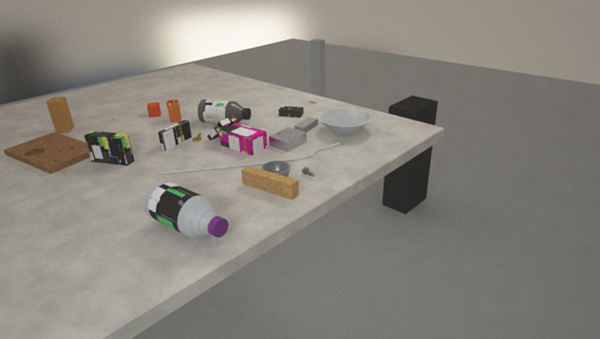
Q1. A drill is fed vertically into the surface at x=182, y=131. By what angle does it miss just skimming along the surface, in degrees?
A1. 0 deg

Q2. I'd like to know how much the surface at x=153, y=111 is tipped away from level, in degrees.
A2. 90 deg

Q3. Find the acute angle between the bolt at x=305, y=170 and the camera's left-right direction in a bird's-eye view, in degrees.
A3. 54 deg

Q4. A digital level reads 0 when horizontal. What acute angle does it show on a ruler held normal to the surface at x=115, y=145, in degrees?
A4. 0 deg

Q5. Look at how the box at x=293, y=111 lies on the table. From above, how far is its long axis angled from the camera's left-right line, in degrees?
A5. 16 deg

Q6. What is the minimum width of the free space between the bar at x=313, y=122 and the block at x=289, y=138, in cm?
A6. 2.8 cm

